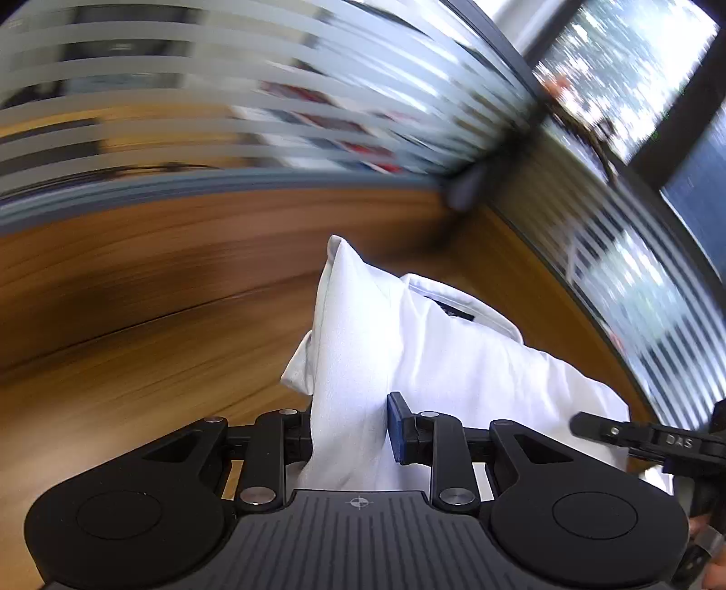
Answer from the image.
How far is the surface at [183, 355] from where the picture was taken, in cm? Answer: About 27.2cm from the camera.
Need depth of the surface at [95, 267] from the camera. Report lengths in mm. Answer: That's 205mm.
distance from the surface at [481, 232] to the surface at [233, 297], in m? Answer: Roughly 0.404m in a straight line.
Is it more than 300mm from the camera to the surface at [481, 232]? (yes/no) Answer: yes
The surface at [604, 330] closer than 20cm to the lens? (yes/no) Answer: no
